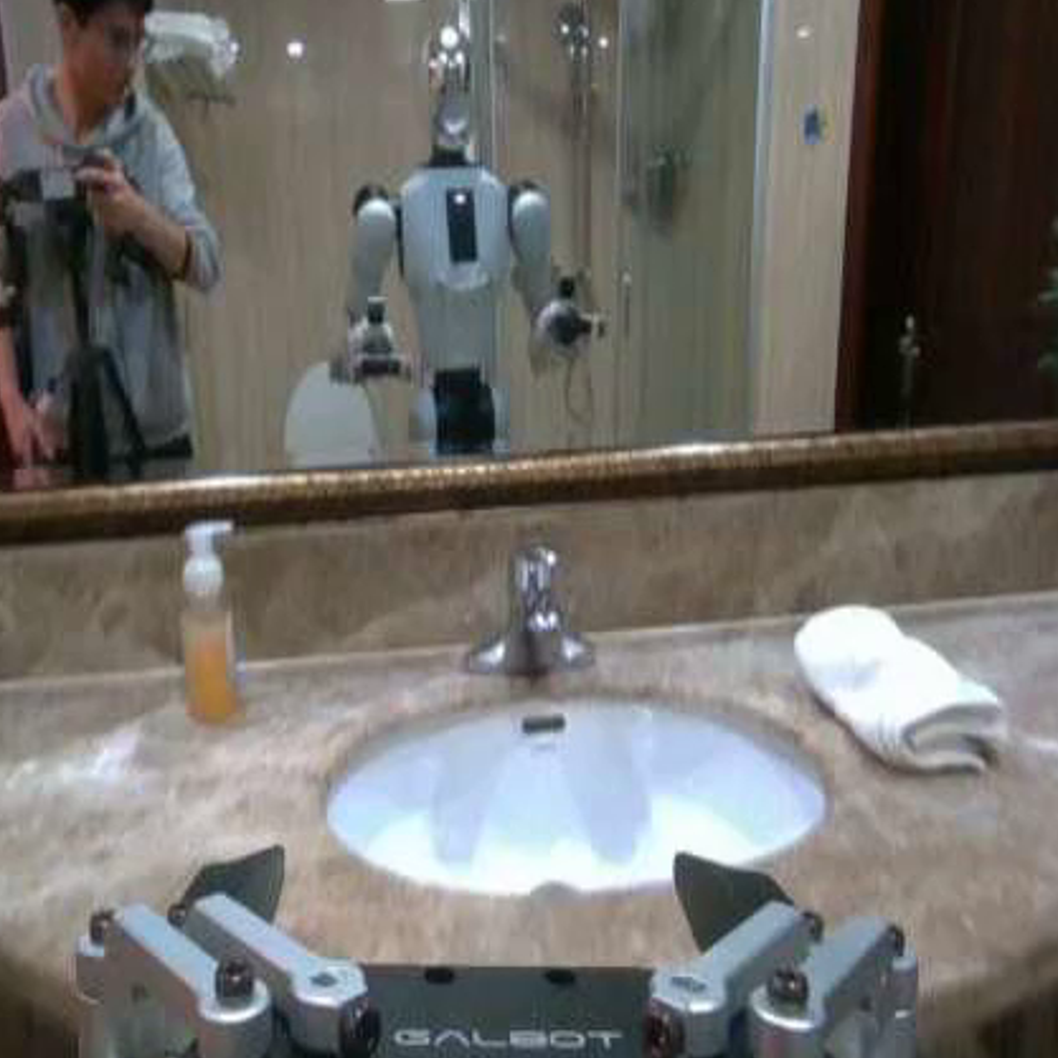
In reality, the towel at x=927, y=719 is 10.0 centimetres wide.
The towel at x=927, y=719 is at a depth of 68.8 centimetres.
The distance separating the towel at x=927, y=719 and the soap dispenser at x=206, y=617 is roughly 67.7 centimetres.
